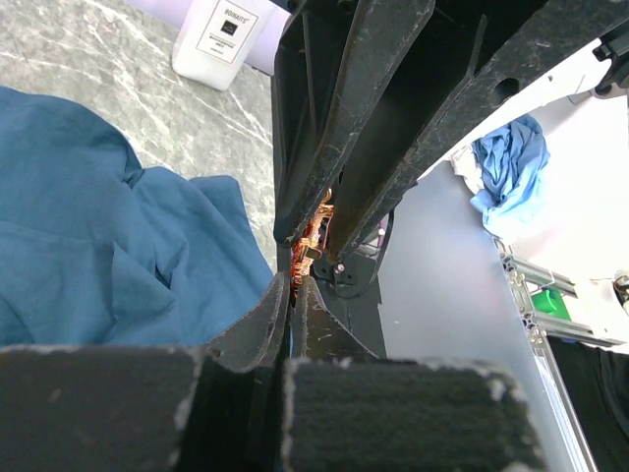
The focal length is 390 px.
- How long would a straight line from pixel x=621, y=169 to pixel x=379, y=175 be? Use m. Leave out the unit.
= 1.450
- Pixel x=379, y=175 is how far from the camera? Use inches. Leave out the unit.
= 5.2
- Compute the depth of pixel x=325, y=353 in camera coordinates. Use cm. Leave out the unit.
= 7.7
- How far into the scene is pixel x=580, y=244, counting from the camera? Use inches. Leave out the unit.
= 60.1
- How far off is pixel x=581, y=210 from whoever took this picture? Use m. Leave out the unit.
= 1.400
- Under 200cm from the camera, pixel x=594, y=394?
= Yes
